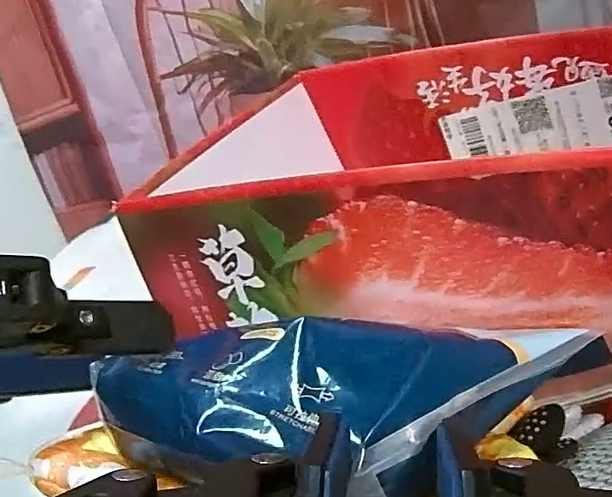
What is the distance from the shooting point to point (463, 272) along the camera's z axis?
0.809ft

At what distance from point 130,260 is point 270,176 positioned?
0.606 ft

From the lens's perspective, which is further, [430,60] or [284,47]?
[284,47]

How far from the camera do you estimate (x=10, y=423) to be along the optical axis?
0.41 metres

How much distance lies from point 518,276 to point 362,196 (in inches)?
2.66

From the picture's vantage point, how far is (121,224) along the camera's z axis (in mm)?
314

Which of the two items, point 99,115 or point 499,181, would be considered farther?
point 99,115

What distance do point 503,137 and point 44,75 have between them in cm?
81.4

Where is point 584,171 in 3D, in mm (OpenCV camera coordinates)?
(95, -28, 205)

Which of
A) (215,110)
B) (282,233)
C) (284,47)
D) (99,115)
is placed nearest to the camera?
(282,233)

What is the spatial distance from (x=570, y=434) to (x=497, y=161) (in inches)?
4.02

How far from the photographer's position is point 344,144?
1.645ft

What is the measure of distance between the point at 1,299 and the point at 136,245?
0.16m

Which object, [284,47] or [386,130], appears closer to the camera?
[386,130]

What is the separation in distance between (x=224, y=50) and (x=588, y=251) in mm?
694

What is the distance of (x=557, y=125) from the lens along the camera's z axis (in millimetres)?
420

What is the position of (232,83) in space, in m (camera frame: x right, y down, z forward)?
(-0.103, -0.222, 0.847)

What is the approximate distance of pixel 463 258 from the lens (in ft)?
0.80

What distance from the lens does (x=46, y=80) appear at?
978 millimetres

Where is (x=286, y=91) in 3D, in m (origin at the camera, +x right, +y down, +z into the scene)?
(-0.016, -0.118, 0.474)

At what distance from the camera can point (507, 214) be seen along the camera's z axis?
0.23 meters

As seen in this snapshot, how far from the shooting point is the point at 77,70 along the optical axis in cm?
94.4

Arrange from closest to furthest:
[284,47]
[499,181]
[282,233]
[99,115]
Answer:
[499,181] < [282,233] < [284,47] < [99,115]
